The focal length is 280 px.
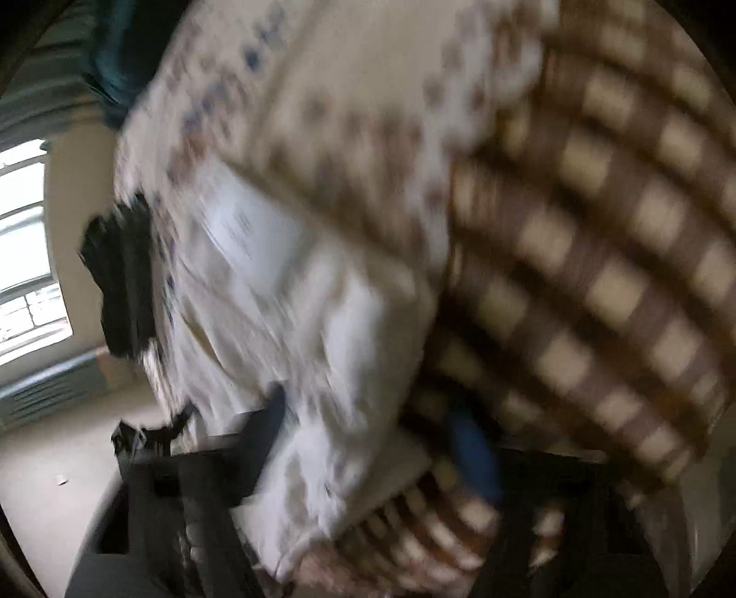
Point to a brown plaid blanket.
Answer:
(598, 275)

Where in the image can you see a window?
(23, 253)

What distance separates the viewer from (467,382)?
0.106m

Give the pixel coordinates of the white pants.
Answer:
[275,299]

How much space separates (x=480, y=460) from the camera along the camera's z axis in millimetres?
72

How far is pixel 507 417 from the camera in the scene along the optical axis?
9.5cm
